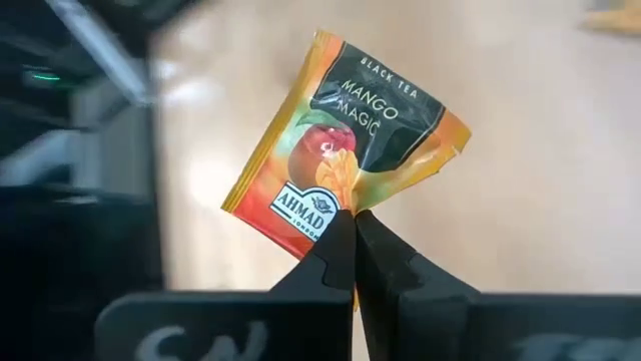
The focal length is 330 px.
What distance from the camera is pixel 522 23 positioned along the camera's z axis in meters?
0.23

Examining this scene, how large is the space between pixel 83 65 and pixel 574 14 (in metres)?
0.66

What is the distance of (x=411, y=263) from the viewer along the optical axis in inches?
2.85

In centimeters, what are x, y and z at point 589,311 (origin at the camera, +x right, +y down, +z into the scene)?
(2.9, 1.4, 3.5)

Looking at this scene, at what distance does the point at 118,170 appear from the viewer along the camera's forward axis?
461 mm

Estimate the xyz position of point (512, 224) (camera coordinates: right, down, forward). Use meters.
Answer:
(0.131, 0.029, 0.217)

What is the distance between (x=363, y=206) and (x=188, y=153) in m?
0.34

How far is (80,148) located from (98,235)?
0.18m

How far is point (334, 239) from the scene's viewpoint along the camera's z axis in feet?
0.28

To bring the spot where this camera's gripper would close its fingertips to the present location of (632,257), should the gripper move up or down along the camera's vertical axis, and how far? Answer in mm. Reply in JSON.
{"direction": "down", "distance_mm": 26}

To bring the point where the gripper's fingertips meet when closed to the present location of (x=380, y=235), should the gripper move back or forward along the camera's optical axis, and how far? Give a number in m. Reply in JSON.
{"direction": "back", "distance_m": 0.021}

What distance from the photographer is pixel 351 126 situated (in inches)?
4.21

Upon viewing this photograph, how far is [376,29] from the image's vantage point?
0.970ft

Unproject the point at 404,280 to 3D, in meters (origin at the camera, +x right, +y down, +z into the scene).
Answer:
(0.017, 0.020, 0.065)

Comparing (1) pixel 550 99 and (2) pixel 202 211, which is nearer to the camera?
(1) pixel 550 99

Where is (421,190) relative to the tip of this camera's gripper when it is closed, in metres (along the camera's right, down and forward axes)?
(0.069, -0.011, 0.141)

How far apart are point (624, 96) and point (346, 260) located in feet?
0.76

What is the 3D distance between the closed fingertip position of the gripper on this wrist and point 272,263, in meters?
0.21

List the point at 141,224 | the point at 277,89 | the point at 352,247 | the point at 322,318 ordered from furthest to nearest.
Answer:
the point at 141,224
the point at 277,89
the point at 352,247
the point at 322,318

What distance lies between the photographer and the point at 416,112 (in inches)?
4.08

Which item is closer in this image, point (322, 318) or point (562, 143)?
point (322, 318)

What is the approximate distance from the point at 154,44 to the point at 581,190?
53.7cm

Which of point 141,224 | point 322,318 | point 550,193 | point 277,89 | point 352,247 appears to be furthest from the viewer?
point 141,224

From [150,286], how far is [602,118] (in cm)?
44.6

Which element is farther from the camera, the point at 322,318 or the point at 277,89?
the point at 277,89

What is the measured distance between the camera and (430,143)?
0.333 feet

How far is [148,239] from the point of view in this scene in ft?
1.31
